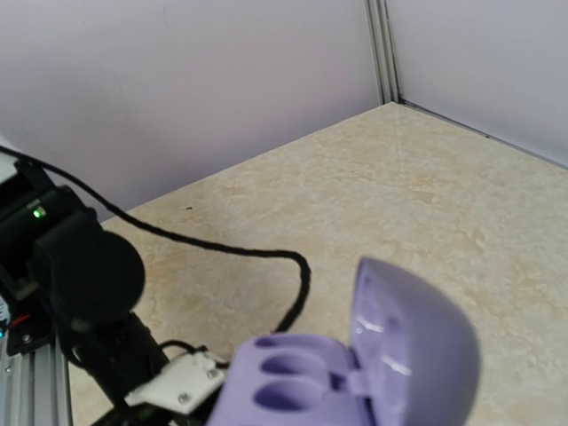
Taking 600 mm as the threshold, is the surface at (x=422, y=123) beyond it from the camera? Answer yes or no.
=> Yes
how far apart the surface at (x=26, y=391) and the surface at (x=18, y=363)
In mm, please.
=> 58 mm
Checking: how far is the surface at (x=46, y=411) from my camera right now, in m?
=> 0.437 m
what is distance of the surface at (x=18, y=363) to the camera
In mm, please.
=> 509 mm
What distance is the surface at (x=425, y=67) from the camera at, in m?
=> 0.846 m
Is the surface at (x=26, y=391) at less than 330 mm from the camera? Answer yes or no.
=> No
